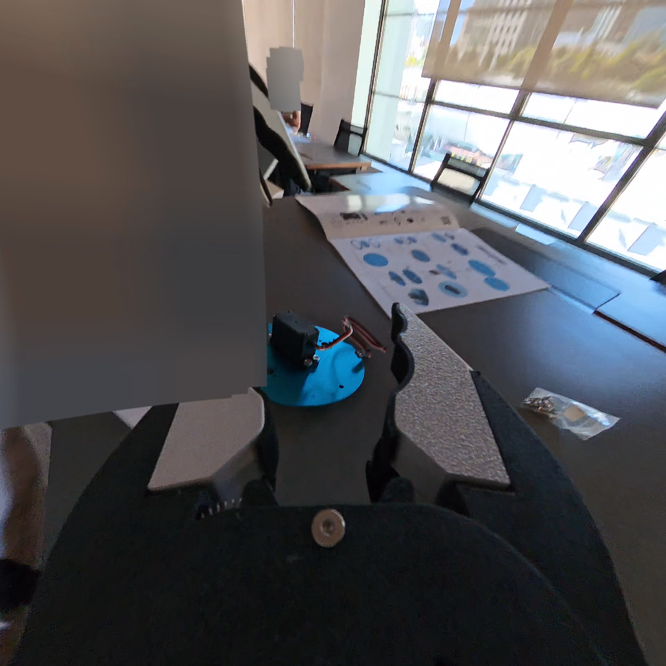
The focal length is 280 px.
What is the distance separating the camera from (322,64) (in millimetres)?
4523

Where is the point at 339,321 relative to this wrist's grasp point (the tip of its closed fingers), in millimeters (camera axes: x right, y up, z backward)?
(9, 0, -164)

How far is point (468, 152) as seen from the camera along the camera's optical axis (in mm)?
3455

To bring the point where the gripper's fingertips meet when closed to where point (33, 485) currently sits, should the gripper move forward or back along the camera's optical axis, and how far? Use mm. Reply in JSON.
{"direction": "forward", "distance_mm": 20}

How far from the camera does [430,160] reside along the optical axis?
12.903 ft

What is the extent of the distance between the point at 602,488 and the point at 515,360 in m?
0.127

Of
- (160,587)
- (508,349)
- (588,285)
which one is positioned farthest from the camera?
(588,285)

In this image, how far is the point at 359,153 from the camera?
2950mm

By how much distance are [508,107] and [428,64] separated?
1.246 metres

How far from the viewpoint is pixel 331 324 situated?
0.312 meters

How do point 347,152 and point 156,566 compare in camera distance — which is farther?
point 347,152

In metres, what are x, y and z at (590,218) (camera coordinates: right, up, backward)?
(2.495, 1.109, -2.710)

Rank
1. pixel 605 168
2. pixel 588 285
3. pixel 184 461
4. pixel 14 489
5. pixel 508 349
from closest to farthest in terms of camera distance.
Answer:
pixel 184 461 → pixel 14 489 → pixel 508 349 → pixel 588 285 → pixel 605 168

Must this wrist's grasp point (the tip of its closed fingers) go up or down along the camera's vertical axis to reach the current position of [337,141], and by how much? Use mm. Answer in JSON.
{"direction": "up", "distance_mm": 2159}

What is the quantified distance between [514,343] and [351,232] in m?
0.304

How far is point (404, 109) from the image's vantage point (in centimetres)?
401.0

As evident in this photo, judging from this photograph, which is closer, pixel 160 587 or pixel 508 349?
pixel 160 587

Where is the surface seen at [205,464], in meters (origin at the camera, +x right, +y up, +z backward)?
(-0.029, -0.031, -0.065)

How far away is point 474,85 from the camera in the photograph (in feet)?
10.242

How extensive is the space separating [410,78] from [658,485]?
5.101m

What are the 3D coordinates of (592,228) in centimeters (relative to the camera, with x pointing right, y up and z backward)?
(251.2, 101.2, -270.3)

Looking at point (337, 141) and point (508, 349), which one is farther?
point (337, 141)

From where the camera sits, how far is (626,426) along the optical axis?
0.251 meters

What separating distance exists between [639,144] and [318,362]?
11.957ft

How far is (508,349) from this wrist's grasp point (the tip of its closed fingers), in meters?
0.256

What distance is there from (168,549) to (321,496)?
0.513ft

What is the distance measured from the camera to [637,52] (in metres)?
2.161
